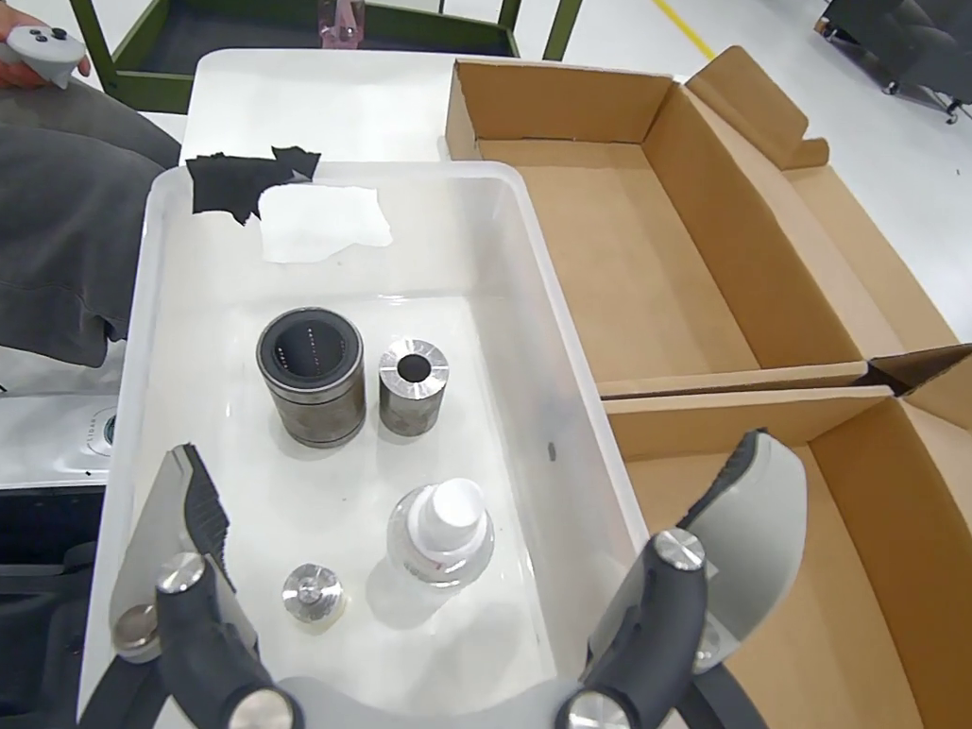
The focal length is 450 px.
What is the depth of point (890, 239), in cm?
161.2
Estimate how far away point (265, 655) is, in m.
0.224
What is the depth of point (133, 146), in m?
0.505
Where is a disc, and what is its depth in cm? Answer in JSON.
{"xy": [313, 596], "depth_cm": 19.6}
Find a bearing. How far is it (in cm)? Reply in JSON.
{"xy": [313, 392], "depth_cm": 21.5}
